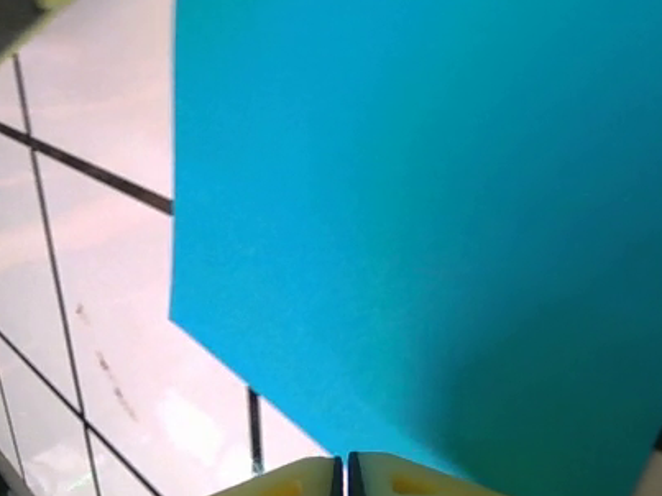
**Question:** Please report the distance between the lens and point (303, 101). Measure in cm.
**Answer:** Approximately 10.0cm.

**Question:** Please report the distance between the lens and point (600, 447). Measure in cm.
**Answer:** Approximately 8.0cm.

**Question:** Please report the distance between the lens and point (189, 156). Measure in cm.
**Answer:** Approximately 12.8cm.

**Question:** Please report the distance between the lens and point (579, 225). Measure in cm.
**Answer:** Approximately 7.3cm.

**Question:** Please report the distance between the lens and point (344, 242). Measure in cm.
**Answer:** Approximately 10.3cm.

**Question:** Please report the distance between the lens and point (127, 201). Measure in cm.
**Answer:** Approximately 15.3cm.

